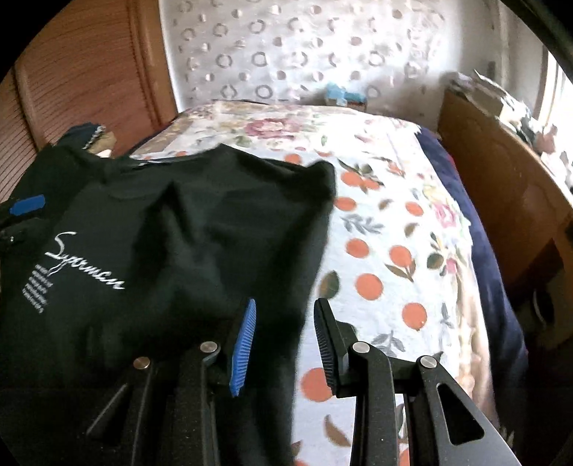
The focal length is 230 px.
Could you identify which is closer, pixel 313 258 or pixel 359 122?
pixel 313 258

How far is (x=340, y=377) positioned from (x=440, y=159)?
1007mm

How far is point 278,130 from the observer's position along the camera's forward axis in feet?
2.850

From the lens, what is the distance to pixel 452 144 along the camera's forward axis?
1.318 meters

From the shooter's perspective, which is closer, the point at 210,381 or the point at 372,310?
the point at 210,381

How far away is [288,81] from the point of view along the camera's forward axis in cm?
157.9

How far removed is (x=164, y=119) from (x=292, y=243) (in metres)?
1.396

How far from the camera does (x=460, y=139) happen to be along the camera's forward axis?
3.950 ft

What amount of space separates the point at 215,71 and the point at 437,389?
2.202 meters

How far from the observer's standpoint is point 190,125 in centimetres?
94.8

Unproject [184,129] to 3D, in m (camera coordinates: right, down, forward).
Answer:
(-0.475, -0.495, 0.924)

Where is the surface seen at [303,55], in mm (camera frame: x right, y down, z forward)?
(137, -1396, 1404)

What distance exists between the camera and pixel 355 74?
1441 millimetres

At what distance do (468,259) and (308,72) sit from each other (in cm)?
174.7

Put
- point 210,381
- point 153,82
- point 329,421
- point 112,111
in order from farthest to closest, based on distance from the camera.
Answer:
1. point 153,82
2. point 112,111
3. point 329,421
4. point 210,381

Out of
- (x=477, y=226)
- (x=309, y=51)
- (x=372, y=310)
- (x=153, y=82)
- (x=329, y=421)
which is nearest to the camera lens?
(x=329, y=421)

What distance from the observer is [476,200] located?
1055 mm

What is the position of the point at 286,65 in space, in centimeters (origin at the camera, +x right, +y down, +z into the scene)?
(0.0, -134.7, 147.7)

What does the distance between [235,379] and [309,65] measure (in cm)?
197.4

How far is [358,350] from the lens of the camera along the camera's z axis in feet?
0.236

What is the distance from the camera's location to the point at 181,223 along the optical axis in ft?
0.632

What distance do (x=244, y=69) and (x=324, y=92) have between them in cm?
68.4

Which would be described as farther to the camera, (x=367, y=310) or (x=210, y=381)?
(x=367, y=310)
